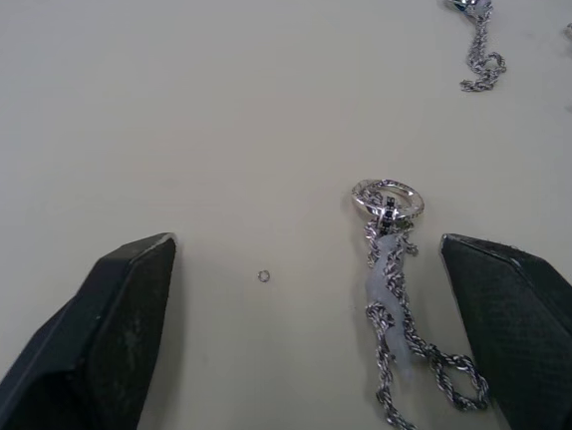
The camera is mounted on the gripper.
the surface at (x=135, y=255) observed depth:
3.0 inches.
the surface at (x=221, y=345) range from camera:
3.7 inches.
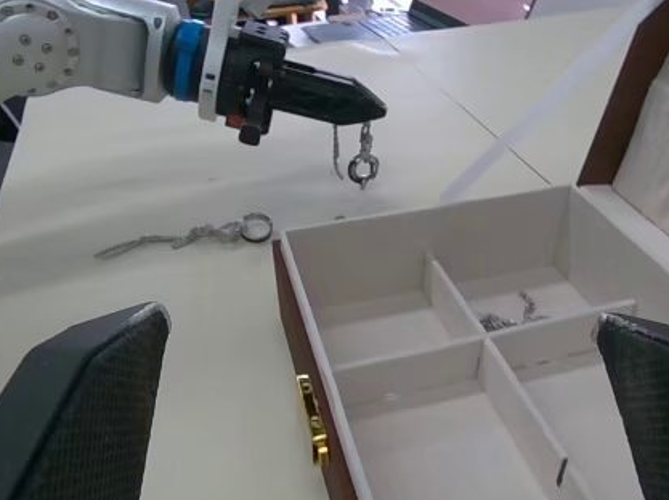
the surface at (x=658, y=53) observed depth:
12.4 inches.
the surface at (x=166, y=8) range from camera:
15.1 inches.
